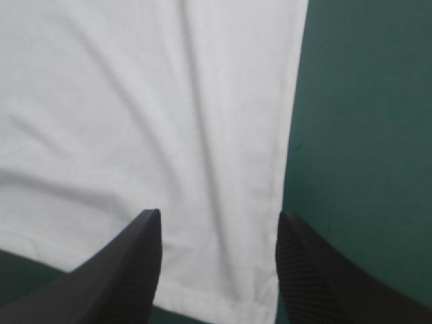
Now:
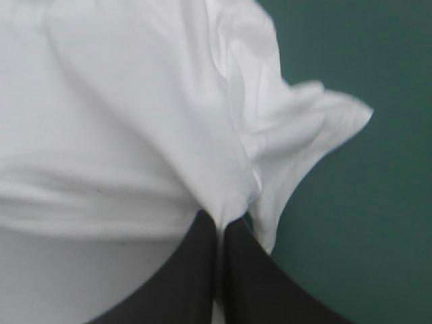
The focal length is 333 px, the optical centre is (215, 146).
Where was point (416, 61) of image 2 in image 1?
out of view
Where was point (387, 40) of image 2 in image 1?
out of view
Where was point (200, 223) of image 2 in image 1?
on the gripper
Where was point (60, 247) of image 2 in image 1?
out of view
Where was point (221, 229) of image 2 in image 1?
on the gripper
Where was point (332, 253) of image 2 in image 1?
out of view
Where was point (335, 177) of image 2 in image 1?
out of view
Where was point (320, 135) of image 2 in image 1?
out of view
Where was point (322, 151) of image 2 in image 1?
out of view
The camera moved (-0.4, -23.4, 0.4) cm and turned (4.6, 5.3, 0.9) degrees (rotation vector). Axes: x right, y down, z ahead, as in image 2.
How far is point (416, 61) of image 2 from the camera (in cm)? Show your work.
Same point in image 1: out of view, so can't triangulate
Depth by eye ≈ 30.4 cm
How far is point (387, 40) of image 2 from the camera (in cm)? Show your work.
Same point in image 1: out of view, so can't triangulate
Depth by eye ≈ 30.8 cm
